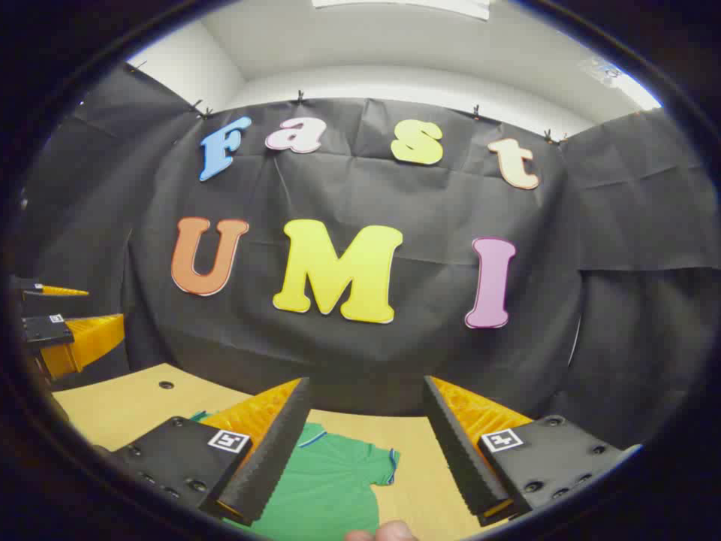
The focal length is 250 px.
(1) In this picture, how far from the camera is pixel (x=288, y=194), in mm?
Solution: 703 millimetres.
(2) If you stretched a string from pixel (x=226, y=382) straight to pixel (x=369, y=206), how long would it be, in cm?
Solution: 78.9 centimetres.
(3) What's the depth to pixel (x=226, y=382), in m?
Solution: 0.618 metres.
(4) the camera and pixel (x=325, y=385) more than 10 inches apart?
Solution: Yes.
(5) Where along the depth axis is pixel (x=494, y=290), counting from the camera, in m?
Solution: 0.637 metres.
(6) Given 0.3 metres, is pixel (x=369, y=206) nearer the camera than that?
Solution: No.
